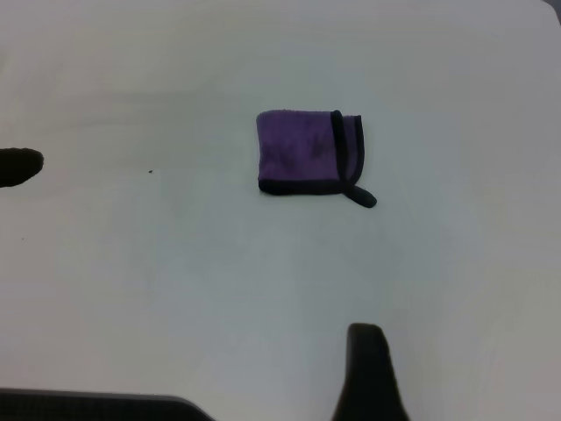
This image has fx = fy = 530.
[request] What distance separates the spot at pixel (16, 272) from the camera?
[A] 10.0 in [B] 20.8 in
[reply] B
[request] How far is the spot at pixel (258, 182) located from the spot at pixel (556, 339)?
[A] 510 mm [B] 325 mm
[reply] B
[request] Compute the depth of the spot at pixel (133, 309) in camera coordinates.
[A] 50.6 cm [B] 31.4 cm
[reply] A
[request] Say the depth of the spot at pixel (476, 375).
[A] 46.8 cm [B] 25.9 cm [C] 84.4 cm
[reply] A
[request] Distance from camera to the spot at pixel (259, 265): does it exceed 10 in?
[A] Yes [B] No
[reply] A
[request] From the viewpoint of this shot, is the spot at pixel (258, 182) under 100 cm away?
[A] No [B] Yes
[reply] B
